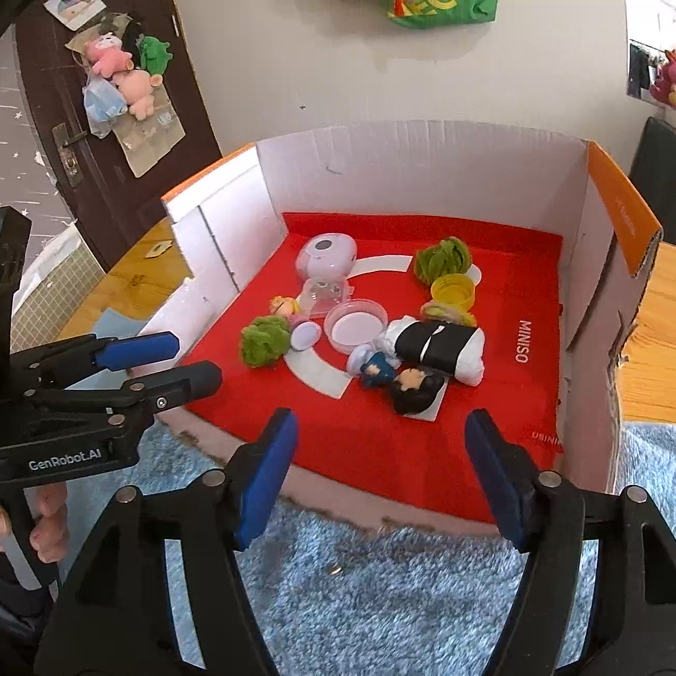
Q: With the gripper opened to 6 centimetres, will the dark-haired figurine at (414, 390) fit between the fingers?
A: Yes.
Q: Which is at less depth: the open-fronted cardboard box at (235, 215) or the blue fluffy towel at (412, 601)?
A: The blue fluffy towel.
